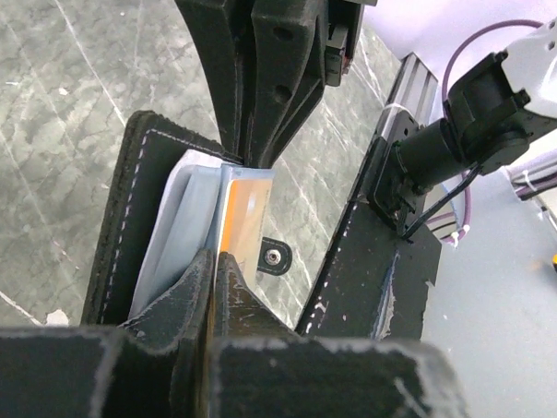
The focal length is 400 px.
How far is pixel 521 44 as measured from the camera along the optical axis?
0.363 meters

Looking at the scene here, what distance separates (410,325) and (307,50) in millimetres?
295

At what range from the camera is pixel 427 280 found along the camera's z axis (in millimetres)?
418

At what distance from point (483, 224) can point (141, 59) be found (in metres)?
0.496

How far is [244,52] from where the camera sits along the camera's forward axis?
0.165 meters

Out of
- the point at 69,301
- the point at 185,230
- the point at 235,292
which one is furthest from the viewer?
the point at 69,301

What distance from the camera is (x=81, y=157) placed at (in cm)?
23.1

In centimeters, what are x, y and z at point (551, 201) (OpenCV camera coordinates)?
(52.2, -1.4, 82.3)

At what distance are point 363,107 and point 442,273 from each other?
21.1cm

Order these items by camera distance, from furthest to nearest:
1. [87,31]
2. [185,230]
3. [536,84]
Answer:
[536,84]
[87,31]
[185,230]

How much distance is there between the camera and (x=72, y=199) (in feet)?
0.713

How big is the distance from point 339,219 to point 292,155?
0.241 ft

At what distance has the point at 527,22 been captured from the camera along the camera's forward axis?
59.8 centimetres

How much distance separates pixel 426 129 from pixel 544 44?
0.410 feet

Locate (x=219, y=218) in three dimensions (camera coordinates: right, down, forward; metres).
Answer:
(-0.021, 0.003, 0.136)

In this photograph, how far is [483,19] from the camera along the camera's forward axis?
61.9 cm

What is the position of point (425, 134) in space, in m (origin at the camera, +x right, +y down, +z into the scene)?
(0.155, -0.079, 0.443)

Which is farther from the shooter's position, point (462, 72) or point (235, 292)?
point (462, 72)

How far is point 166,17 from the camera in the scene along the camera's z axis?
0.331 metres

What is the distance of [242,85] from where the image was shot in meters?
0.177

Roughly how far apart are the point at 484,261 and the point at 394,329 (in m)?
0.243

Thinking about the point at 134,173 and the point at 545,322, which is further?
the point at 545,322

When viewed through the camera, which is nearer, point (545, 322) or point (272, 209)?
point (272, 209)
